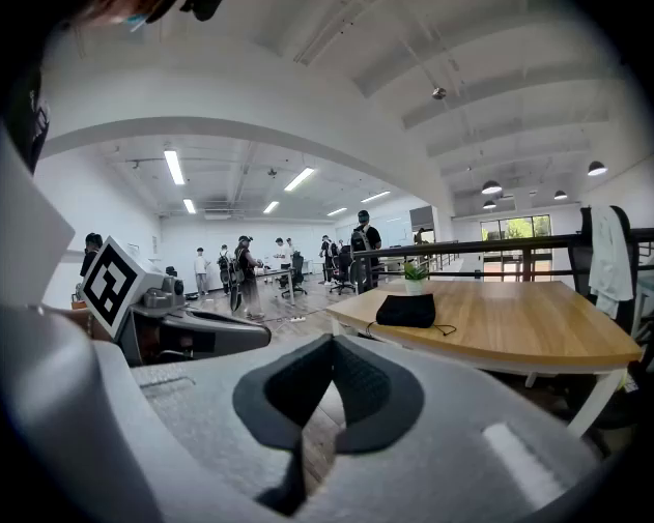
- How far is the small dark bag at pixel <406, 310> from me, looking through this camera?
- 61 centimetres
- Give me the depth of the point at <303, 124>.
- 127 centimetres
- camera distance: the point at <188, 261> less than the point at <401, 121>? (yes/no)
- no
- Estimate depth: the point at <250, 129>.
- 105 centimetres
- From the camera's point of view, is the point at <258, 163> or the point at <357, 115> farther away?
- the point at <258, 163>
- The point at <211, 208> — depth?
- 469 centimetres
